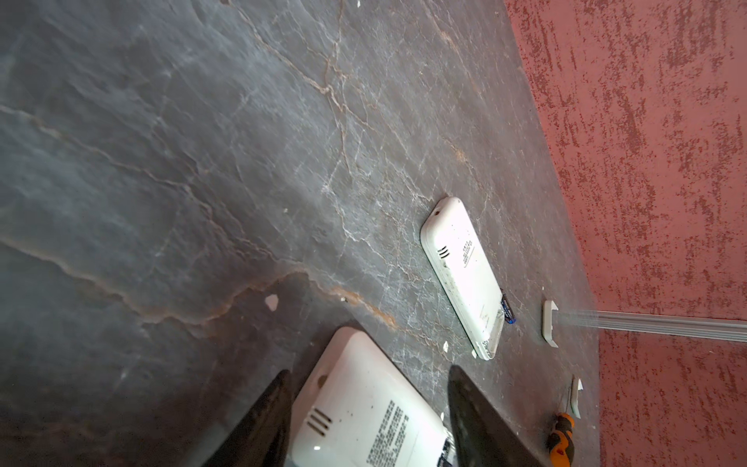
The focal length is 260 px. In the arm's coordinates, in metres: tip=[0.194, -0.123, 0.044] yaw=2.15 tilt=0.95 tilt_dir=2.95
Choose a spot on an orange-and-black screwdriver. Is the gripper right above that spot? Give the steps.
Orange-and-black screwdriver: pixel (561, 436)
Where the gripper would land: (317, 363)
Offset right in the picture ≈ 0.361 m
Offset up in the picture ≈ -0.156 m
Picture right, in the arm's axes = (cos(yaw), sin(yaw)) = (cos(2.15), sin(2.15)) = (-0.547, 0.837)
Picture up, in the arm's axes = (-sin(yaw), cos(yaw)) = (-0.837, -0.547)
Move = offset right * picture right + offset up * picture up = 0.361 * (-0.547, 0.837) + (-0.156) * (-0.837, -0.547) = (-0.067, 0.387) m
New position = tip + move = (0.194, -0.123) + (-0.067, 0.387) = (0.127, 0.264) m
Distance to move = sqrt((-0.067)^2 + 0.387^2) = 0.393 m
Lined up (within 0.02 m)? 0.393 >= 0.02, so no
